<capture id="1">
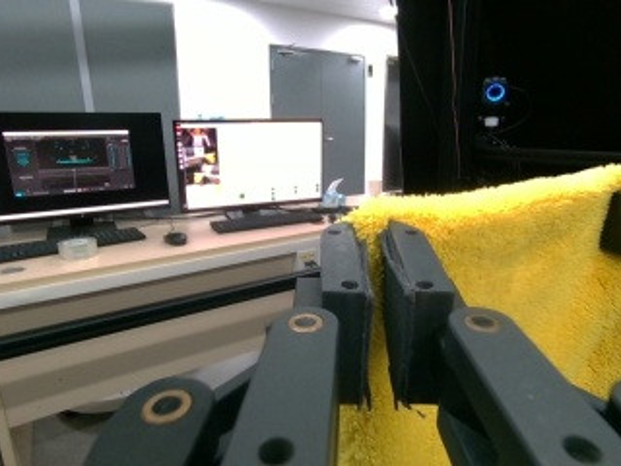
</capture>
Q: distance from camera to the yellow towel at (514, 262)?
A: 6.5 inches
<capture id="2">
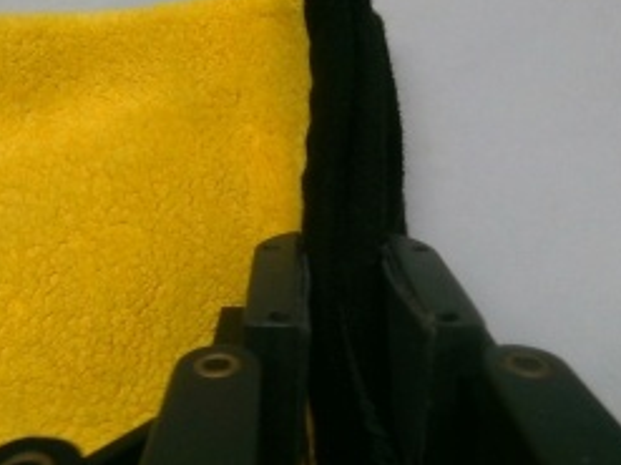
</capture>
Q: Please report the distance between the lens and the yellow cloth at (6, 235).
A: 4.8 inches
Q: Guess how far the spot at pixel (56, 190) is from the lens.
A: 5.0 inches
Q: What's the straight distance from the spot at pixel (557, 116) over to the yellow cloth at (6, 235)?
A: 5.5 inches
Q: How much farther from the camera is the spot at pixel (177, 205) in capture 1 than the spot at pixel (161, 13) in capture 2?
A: 64.7 inches
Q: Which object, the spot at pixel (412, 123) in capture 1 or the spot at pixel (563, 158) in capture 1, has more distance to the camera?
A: the spot at pixel (412, 123) in capture 1
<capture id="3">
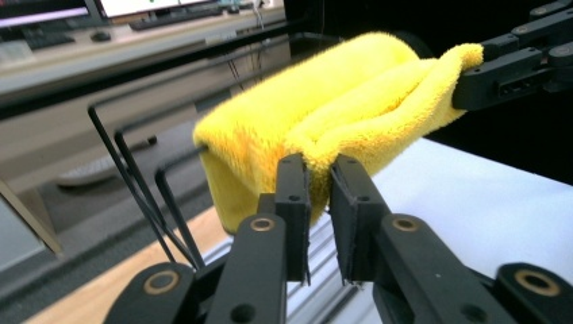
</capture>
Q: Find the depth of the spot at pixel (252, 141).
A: 5.9 inches
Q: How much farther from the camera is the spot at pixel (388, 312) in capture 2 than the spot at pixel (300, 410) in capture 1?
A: 1.5 inches
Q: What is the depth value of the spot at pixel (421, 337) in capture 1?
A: 3.0 inches
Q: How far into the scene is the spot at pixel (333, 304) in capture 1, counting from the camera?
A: 3.1 inches
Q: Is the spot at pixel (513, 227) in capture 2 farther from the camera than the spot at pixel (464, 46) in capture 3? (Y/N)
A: N
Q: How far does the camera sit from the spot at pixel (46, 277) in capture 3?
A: 45.7 inches
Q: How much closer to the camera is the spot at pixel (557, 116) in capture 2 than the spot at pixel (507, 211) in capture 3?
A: 10.7 inches
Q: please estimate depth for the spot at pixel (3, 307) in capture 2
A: 4.6 inches
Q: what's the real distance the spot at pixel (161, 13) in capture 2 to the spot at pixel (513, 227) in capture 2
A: 4.1 inches
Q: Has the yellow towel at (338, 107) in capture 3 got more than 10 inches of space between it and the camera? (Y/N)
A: N
